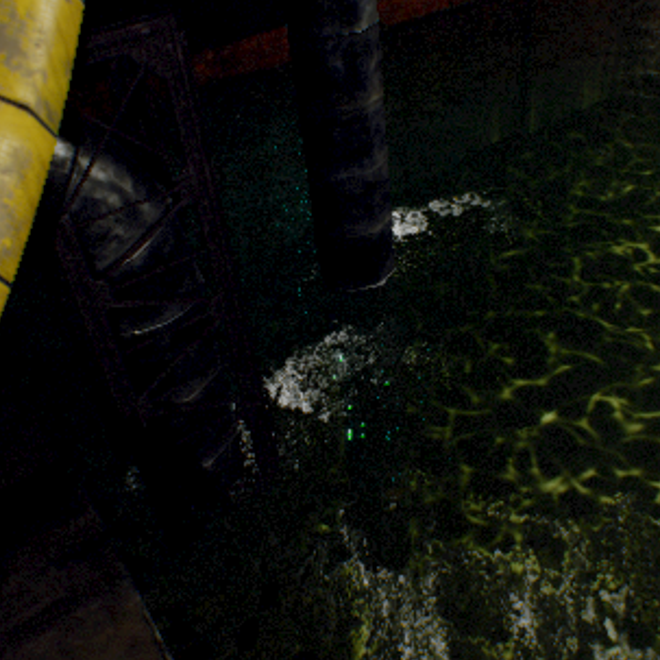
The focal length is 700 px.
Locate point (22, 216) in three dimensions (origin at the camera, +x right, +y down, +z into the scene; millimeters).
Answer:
(-869, -327, 1957)

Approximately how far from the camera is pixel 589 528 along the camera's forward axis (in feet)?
27.6

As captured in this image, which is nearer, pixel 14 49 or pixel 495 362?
pixel 14 49

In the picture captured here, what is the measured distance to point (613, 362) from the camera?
10.3 metres

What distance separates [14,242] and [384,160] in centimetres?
354

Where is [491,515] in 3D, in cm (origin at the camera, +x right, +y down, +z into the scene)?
(198, 223, 874)

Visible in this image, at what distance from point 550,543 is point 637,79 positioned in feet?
40.5

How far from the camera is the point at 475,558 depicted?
8.29 meters

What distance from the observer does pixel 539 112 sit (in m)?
14.3

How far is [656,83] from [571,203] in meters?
5.06

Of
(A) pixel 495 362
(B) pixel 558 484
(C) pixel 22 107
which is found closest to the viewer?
(C) pixel 22 107

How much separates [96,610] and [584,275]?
1146 centimetres

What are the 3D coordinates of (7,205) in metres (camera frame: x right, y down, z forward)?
(-0.88, -0.35, 1.89)

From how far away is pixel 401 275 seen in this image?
12.1 meters

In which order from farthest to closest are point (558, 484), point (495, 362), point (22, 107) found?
point (495, 362), point (558, 484), point (22, 107)

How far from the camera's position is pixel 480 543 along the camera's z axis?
8.46 meters

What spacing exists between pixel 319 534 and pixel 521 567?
234cm

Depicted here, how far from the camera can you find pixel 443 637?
748cm

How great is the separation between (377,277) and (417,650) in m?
4.06

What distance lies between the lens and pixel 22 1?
1.98 metres

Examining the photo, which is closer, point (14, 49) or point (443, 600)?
point (14, 49)

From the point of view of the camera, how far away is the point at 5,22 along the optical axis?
76.3 inches
